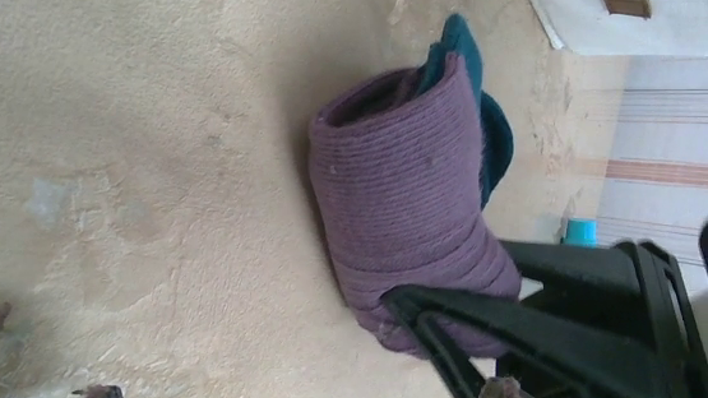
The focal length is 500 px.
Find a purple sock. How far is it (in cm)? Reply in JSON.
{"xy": [394, 165], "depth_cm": 13.2}
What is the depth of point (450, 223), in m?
0.143
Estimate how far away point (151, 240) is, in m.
0.116
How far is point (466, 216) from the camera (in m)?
0.144
